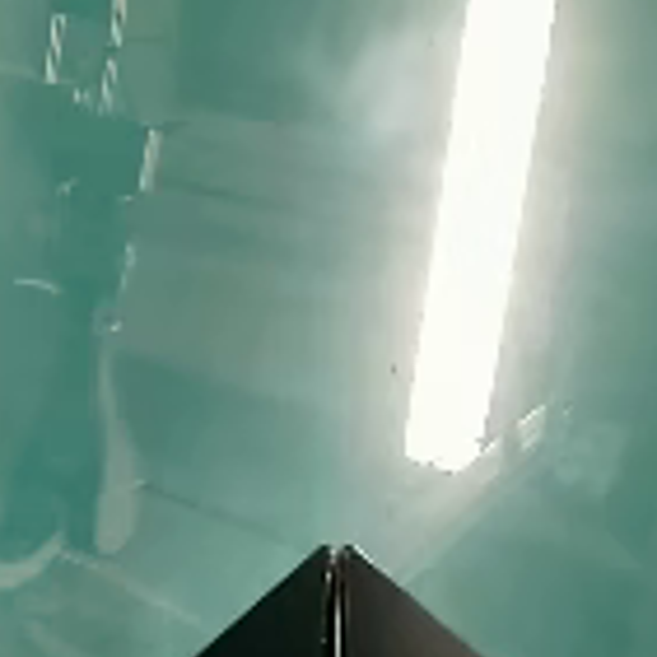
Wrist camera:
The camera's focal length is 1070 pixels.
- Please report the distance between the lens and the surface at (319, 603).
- ~136 mm.
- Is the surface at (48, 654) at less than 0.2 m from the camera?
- No.
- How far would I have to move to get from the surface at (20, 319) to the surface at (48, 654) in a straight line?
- ~129 mm.
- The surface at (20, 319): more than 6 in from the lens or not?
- Yes.
